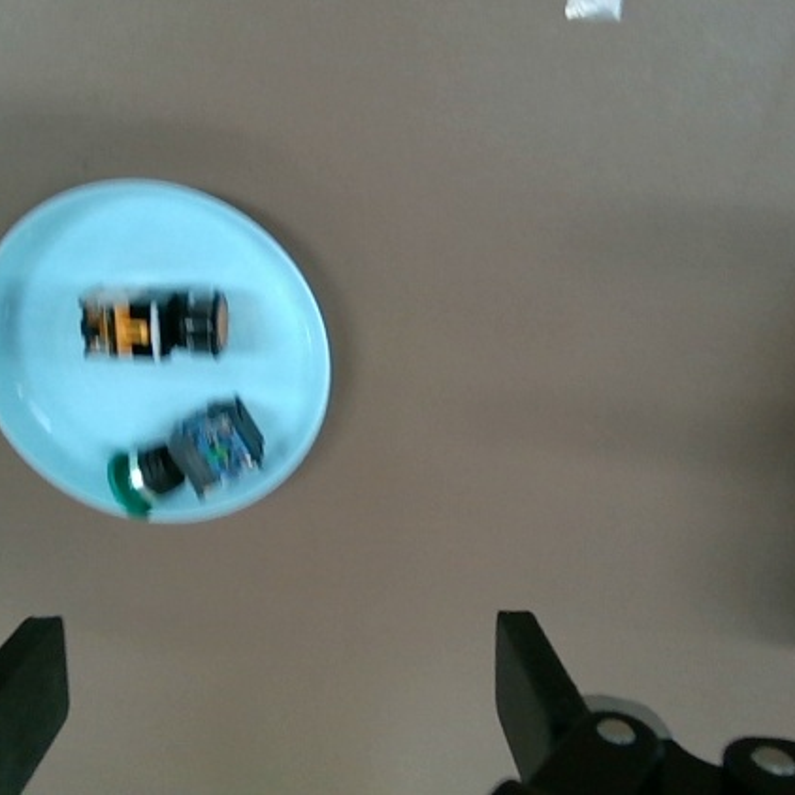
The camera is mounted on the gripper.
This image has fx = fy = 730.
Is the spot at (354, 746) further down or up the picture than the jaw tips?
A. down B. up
A
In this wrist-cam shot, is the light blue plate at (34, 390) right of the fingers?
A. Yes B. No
B
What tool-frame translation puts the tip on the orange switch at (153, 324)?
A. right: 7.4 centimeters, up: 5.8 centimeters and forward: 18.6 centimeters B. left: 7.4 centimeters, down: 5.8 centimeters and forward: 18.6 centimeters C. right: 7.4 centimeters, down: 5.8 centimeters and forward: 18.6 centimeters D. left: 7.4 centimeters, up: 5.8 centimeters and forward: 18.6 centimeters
D
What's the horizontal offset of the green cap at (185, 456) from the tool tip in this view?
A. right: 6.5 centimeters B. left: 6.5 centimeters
B
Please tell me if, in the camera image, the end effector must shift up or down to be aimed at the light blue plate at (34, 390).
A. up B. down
A
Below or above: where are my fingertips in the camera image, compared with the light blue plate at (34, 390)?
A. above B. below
B
